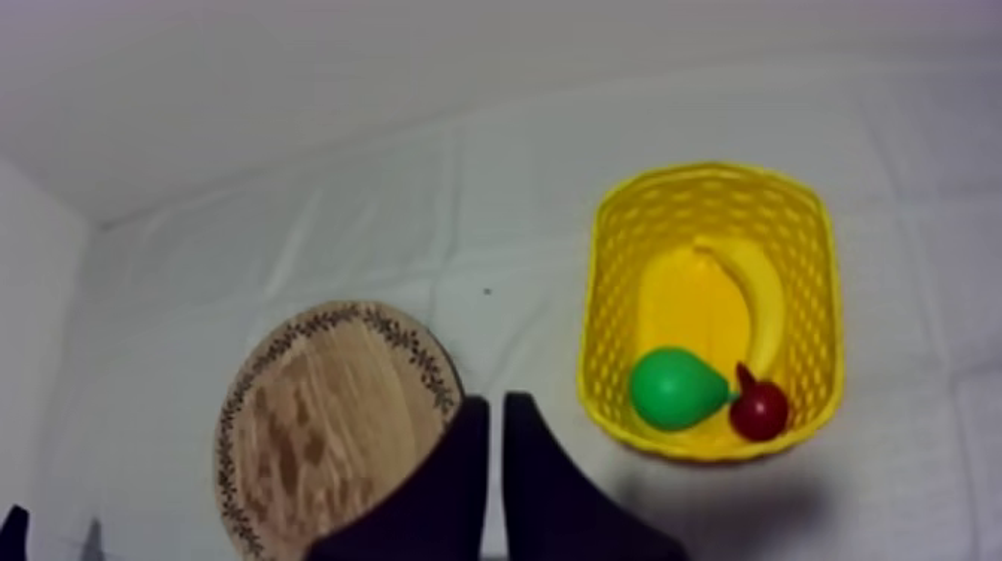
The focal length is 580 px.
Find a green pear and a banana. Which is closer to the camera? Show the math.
Green pear: at (674, 390), depth ≈ 40.0 cm
Banana: at (752, 305), depth ≈ 44.8 cm
Depths: 40.0 < 44.8
Answer: green pear
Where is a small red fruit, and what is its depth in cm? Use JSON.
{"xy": [758, 408], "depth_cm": 38.9}
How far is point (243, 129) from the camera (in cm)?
71.6
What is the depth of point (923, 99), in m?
0.510
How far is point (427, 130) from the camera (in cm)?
68.9
